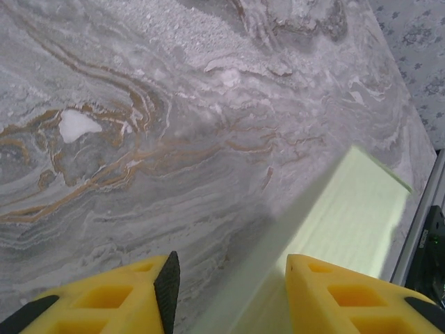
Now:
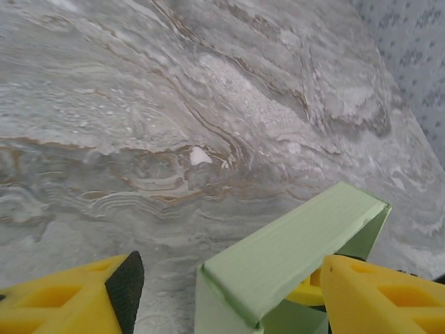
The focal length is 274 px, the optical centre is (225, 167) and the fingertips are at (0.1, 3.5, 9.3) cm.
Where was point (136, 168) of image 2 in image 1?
out of view
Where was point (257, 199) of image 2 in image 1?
[185, 167]
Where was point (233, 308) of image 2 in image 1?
out of view
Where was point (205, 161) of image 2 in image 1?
[89, 130]
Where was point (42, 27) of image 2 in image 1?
out of view
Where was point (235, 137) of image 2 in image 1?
[137, 79]
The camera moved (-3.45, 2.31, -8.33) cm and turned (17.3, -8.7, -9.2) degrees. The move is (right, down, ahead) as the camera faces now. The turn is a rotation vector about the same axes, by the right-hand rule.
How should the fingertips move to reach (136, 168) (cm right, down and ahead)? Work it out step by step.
Same point in image 1: out of view, so can't triangulate
Estimated depth ~ 21.2 cm
Right of the camera = (x - centre x) * depth / focal length = (136 - 225) * 21.2 / 274 = -6.9 cm
Down from the camera = (y - centre y) * depth / focal length = (168 - 167) * 21.2 / 274 = 0.1 cm
From the fingertips = (right, down, depth) - fingertips = (-6.9, 0.1, 21.2) - (0.1, 3.5, 9.3) = (-7.0, -3.4, 11.9) cm
Between the fingers? no
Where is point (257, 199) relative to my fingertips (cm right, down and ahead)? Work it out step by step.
Same point in image 1: (185, 167)
Lens distortion: small
Corrected for the turn = (185, 167) rotated by (-17.3, 8.7, 9.2) degrees = (220, 248)
Parallax in y = 248 - 199 = 49 px
Pixels from centre = 248 - 167 = 81 px
Depth = (focal length * move down - pixels from centre * move ahead) / parallax = (274 * 2.31 - 81 * (-8.33)) / 49 = (632.94 - (-674.73)) / 49 = 1307.67 / 49 = 26.7 cm
Right of the camera = (x - centre x) * depth / focal length = (257 - 225) * 26.7 / 274 = 3.1 cm
Down from the camera = (y - centre y) * depth / focal length = (199 - 167) * 26.7 / 274 = 3.1 cm
From the fingertips = (right, down, depth) - fingertips = (3.1, 3.1, 26.7) - (0.1, 3.5, 9.3) = (3.0, -0.4, 17.4) cm
Between the fingers? no
